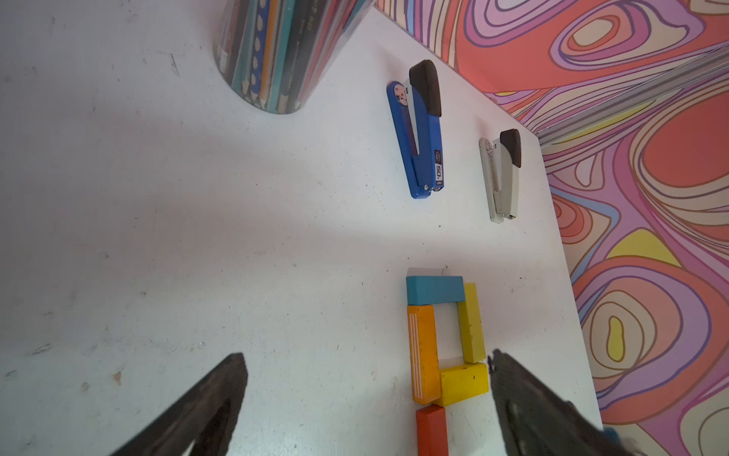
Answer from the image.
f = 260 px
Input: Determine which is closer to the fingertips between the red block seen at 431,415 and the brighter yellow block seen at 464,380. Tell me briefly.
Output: The red block — that one's closer.
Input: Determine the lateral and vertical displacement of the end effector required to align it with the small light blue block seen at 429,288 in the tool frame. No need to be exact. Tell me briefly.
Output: You'd move 7 centimeters right and 10 centimeters down.
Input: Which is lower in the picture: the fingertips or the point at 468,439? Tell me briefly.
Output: The point at 468,439 is lower in the picture.
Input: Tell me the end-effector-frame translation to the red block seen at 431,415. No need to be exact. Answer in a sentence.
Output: The gripper should go 6 centimeters right, 18 centimeters down and 8 centimeters forward.
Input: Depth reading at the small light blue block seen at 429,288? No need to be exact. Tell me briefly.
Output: Its depth is about 28 centimeters.
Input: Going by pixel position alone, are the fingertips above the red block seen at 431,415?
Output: Yes.
